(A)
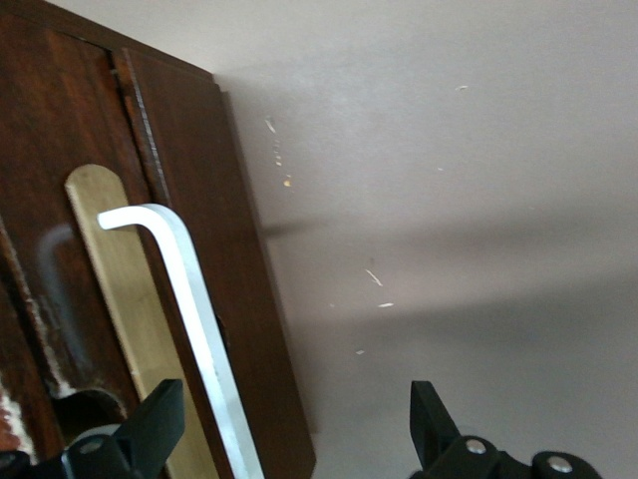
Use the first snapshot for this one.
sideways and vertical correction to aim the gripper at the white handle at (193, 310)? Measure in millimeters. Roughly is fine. left 42 mm, up 35 mm
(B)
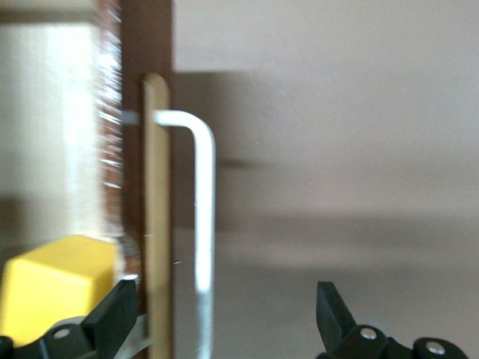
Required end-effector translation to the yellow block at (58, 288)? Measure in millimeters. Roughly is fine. left 92 mm, down 1 mm, forward 1 mm
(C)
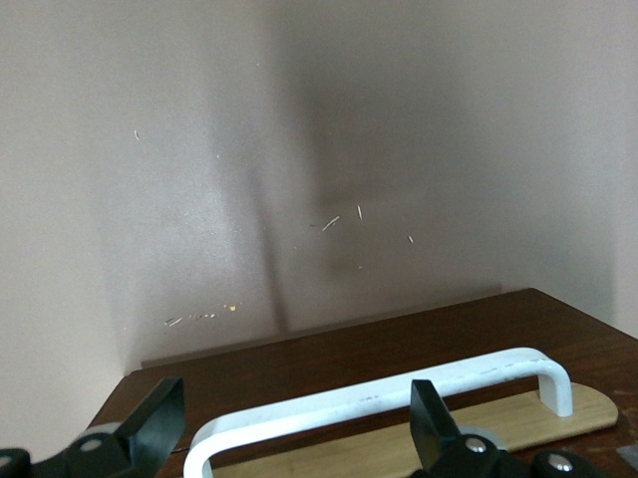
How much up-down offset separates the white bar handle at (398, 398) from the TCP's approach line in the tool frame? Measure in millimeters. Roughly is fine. down 6 mm
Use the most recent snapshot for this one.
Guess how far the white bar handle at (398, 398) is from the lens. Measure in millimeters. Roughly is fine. 170 mm
